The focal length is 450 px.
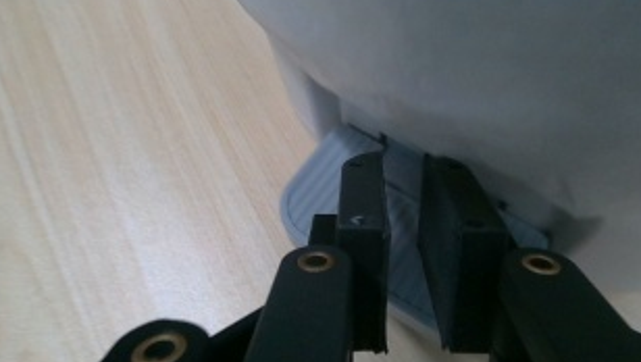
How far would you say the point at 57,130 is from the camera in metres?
0.182

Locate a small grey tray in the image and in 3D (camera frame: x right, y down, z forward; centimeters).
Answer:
(319,188), at (0.0, 0.2, 10.1)

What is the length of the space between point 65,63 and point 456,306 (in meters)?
0.193

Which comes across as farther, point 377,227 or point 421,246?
point 421,246

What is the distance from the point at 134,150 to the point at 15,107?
0.057m

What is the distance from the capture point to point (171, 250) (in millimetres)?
156

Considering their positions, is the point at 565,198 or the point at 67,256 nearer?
the point at 565,198

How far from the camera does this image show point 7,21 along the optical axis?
8.30 inches

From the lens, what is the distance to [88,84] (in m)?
0.191

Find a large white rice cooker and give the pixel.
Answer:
(542, 32)

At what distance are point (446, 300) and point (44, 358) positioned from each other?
0.426 ft

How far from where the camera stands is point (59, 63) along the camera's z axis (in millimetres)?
197

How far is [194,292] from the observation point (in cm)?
14.9

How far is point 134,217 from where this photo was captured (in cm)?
16.3

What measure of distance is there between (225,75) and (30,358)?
115 millimetres

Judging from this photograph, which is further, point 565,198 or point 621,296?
point 621,296

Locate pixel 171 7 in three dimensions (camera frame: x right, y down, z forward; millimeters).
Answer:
(-67, -79, 207)

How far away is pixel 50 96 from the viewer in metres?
0.189

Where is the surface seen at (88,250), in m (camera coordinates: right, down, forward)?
(-0.077, 0.023, 0.159)
